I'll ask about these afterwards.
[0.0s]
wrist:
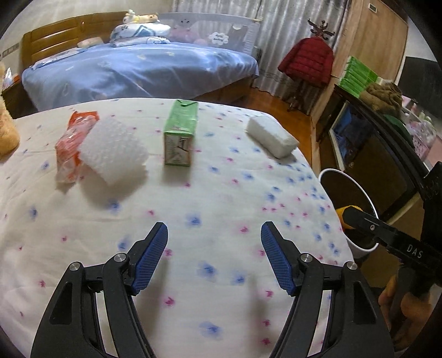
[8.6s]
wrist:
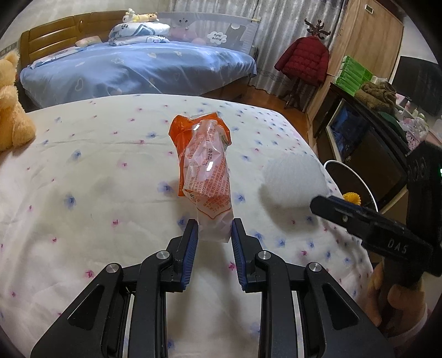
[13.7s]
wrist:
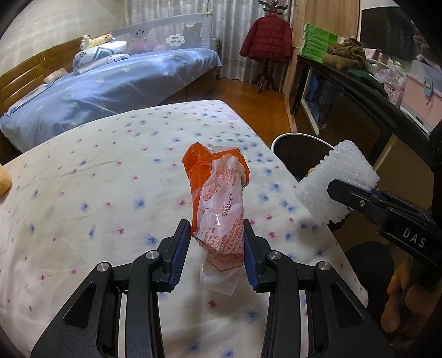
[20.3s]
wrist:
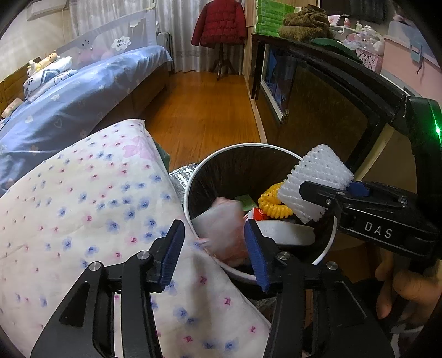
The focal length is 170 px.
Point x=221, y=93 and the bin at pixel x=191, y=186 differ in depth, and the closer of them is the bin at pixel x=191, y=186.
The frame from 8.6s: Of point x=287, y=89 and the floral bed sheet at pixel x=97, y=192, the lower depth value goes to the floral bed sheet at pixel x=97, y=192.
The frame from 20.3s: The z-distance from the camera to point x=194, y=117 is 1.18 meters.
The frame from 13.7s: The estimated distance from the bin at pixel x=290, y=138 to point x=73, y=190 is 0.41 meters.
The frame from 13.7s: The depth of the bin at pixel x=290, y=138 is 0.34 meters.
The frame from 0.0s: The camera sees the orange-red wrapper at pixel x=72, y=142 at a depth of 0.14 meters.
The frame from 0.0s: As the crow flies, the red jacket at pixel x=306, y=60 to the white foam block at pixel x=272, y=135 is 2.08 meters.
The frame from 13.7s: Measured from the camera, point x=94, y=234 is 0.15 meters away.
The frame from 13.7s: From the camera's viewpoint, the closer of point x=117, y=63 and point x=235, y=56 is point x=117, y=63.
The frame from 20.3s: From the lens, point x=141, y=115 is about 1.20 meters away.
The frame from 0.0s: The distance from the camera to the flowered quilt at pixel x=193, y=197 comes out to 0.17 meters.
